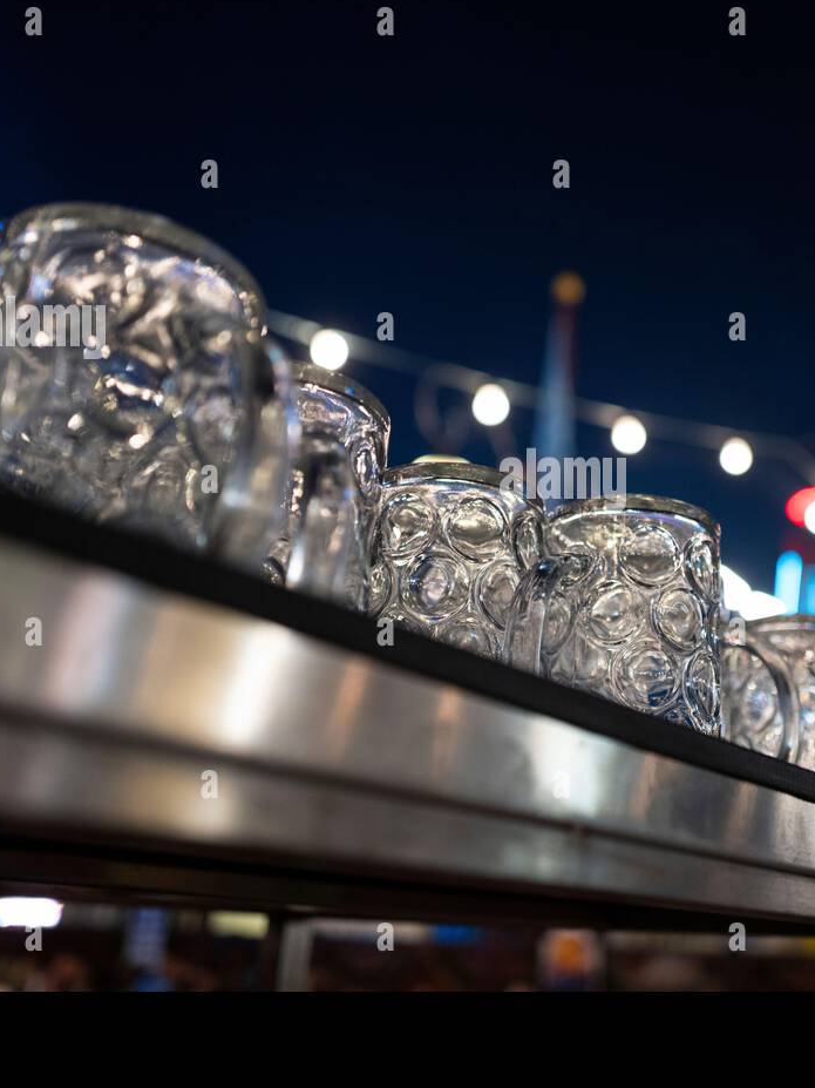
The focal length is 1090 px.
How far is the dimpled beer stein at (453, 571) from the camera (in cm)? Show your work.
Edges: (478, 464), (421, 633)
True size ≈ 11.9 cm
Size in the image = √((478 - 421)² + (633 - 464)²) = 178 px
Depth = focal length × true size / size in the image = 1090 × 11.9 / 178 = 72.9 cm
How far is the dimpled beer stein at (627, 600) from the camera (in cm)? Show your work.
Edges: (632, 493), (632, 709)
True size ≈ 15.4 cm
Size in the image = 709 - 493 = 216 px
Depth = focal length × true size / size in the image = 1090 × 15.4 / 216 = 77.7 cm
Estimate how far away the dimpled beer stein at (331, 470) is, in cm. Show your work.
Edges: (343, 375), (322, 597)
True size ≈ 9.1 cm
Size in the image = √((343 - 322)² + (597 - 375)²) = 223 px
Depth = focal length × true size / size in the image = 1090 × 9.1 / 223 = 44.5 cm
